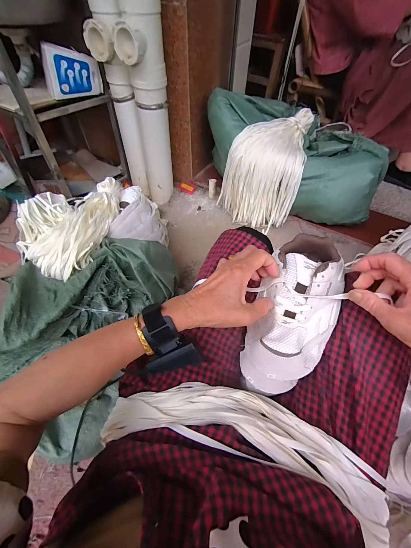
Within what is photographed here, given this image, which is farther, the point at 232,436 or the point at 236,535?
the point at 232,436

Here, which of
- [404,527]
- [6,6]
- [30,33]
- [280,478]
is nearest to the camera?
[280,478]

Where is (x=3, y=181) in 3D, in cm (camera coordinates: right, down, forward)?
(-96.6, -44.4, 114.1)

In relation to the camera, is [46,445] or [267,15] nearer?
[46,445]

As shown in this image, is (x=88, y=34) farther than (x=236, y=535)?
Yes

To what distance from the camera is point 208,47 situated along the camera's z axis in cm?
81.8

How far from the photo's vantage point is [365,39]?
0.872 metres

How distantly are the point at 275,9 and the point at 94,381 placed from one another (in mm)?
1462

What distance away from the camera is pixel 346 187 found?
779 millimetres

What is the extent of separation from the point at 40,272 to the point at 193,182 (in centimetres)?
72.8

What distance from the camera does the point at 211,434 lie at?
0.270 meters

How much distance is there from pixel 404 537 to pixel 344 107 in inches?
52.39

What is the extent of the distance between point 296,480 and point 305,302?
0.195 m

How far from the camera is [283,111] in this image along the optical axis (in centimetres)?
95.3

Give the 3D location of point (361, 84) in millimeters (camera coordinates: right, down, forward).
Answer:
(614, -747, 939)

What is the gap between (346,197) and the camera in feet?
2.614

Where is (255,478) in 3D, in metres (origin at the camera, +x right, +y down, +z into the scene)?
(0.050, 0.204, 0.238)

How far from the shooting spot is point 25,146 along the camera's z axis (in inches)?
47.19

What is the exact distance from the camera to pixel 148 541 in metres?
0.159

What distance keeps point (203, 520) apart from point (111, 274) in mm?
534

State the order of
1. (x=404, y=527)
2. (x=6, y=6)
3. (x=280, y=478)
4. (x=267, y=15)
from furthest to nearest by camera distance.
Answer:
(x=267, y=15) > (x=6, y=6) > (x=404, y=527) > (x=280, y=478)

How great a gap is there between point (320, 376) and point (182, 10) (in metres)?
0.987

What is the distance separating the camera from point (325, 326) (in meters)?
0.329
